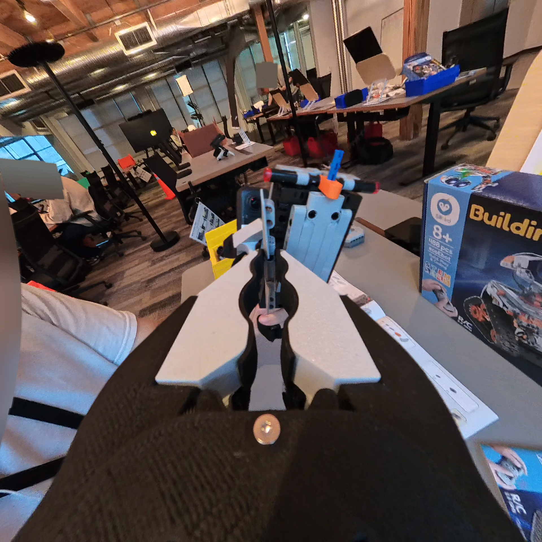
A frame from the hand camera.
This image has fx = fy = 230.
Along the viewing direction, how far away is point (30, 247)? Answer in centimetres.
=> I'd estimate 182.5 centimetres.
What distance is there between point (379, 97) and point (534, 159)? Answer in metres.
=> The distance is about 2.526 metres.
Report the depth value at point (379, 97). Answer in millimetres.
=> Close to 2172 millimetres.
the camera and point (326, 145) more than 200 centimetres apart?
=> Yes.
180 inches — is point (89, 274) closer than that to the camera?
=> Yes.
